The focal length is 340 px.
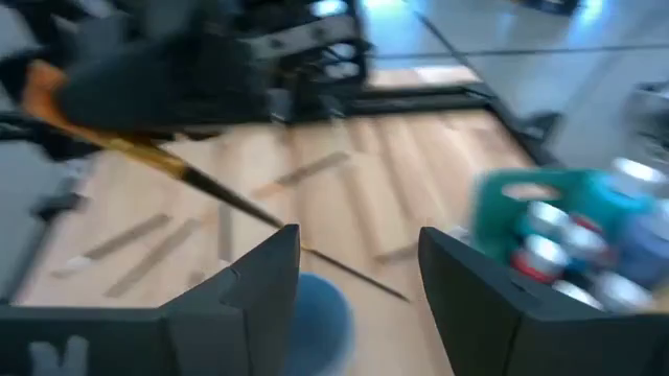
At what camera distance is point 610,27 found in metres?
3.254

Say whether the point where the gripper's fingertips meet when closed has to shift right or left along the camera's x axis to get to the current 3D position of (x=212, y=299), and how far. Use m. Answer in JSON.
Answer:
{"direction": "left", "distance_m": 0.032}

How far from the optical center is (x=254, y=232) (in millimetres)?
453

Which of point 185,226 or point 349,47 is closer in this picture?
point 349,47

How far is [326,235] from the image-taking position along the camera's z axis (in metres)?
0.452

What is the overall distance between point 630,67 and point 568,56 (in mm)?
448

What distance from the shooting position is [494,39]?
9.978 ft

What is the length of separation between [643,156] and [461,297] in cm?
253.1

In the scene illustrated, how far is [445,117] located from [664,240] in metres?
0.419

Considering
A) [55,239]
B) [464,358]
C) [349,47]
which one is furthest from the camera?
[55,239]

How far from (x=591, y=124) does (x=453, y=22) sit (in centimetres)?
178.6

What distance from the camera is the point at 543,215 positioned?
350 mm

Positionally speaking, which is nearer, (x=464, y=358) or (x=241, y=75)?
(x=464, y=358)

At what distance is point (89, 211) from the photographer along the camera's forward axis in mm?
472

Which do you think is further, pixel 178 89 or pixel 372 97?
pixel 372 97

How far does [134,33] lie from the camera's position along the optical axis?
0.144 m

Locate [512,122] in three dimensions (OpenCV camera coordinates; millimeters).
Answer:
(330, -123, 614)

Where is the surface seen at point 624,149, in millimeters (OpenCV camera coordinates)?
(1697, -232, 1942)

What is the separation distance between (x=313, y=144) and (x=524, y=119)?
381mm

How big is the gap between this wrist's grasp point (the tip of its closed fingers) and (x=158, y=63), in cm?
9.8

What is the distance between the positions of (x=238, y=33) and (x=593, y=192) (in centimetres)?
35.8

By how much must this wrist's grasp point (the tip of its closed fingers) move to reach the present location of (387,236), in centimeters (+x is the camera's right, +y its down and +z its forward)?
(6.3, 4.4, 34.3)

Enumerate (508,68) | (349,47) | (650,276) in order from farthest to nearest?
1. (508,68)
2. (650,276)
3. (349,47)

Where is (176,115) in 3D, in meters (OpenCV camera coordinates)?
(-0.060, -0.029, 0.130)

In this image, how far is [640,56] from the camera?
2.804 metres

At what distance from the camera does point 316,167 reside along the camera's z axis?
54.5 cm

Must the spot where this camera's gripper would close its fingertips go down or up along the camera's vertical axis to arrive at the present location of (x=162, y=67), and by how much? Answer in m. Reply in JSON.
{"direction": "up", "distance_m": 0.063}
